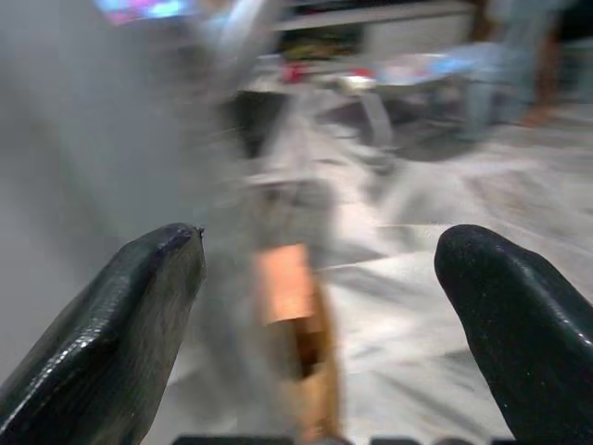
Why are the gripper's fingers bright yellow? The gripper's fingers aren't yellow; they are black.
I'm trying to tell which is farther from the camera, pixel (523, 353) or the point at pixel (287, 297). The point at pixel (287, 297).
In terms of distance to the camera, which is greater: pixel (512, 371) or pixel (306, 288)? Pixel (306, 288).
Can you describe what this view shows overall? Two dark gripper fingers frame a very blurry indoor scene. A large grey surface fills the left side, with an orange-brown object beside it and a pale, wrinkled-looking covering spread below and to the right. Indistinct clutter is visible in the background.
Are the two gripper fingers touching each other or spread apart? Spread apart
What's the depth of pixel (376, 342) in this frame (cm)? Round it. 92 cm.
What distance separates the point at pixel (287, 297) from pixel (523, 353) (cm)? Round it. 77 cm.
